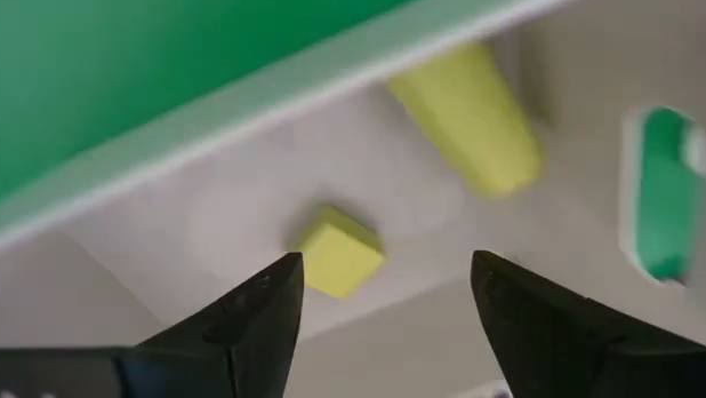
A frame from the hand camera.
Which is farther from the spot the photo was taken from, pixel (467, 273) or pixel (259, 302)?
Answer:
Pixel (467, 273)
How far away from the viewer does pixel (330, 223) sit? [cm]
Answer:
Around 16.0 centimetres
Let me know the depth of pixel (274, 204). [cm]
Answer:
Around 16.4 centimetres
For this image, determine the depth of pixel (416, 199). [cm]
Answer:
Around 17.4 centimetres
